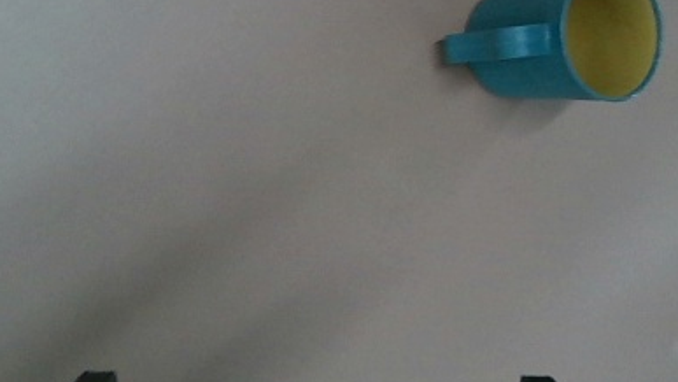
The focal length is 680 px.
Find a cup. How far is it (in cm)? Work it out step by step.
Position in the image: (600, 49)
Edges: (465, 31), (661, 31)
Span in pixels = 661 − 465 = 196 px
Actual span ≈ 11.7 cm
Depth = focal length × actual span / span in pixels = 680 × 11.7 / 196 = 40.6 cm
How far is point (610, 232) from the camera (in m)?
0.523
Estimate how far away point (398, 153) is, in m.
0.431
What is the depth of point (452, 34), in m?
0.421
